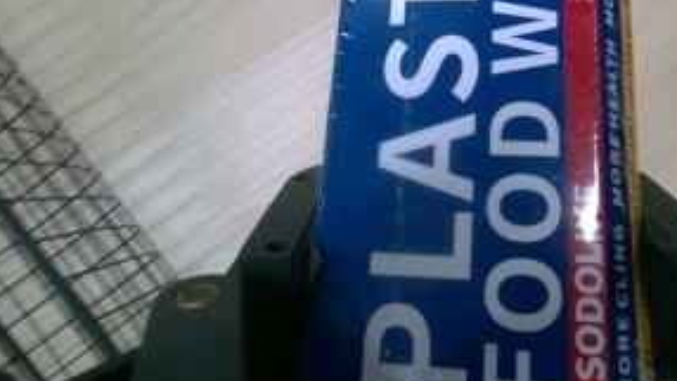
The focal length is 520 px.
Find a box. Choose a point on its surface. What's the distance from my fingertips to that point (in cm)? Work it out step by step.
Where the fingertips would meet: at (458, 202), depth ≈ 11.4 cm
Box: at (469, 169), depth ≈ 7.7 cm
Forward = object depth - fingertip depth = 7.7 - 11.4 = -3.7 cm
Right of the fingertips ≈ -0.1 cm
Down from the fingertips ≈ -0.7 cm
Distance = √(forward² + right² + down²) = √((-3.7)² + (-0.1)² + (-0.7)²) = 3.8 cm
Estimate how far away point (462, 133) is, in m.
0.079
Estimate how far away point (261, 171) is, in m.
0.248
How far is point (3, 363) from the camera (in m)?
0.235
